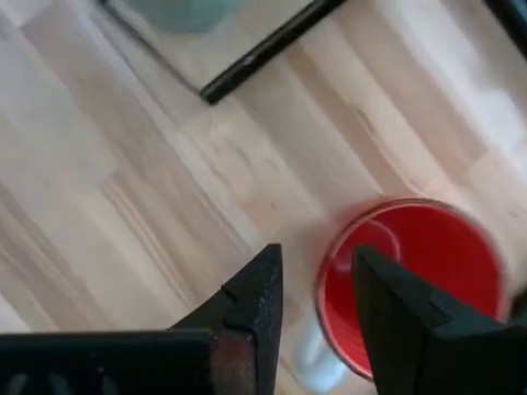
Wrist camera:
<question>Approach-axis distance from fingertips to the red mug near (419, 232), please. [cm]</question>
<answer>11.5</answer>
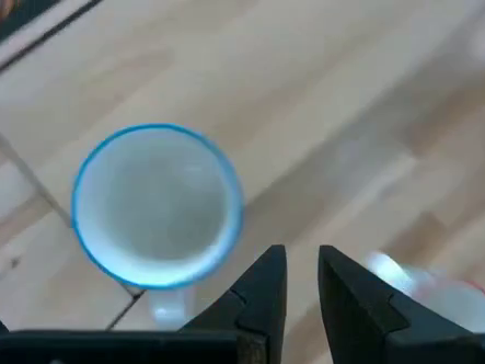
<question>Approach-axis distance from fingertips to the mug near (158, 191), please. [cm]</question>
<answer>9.1</answer>
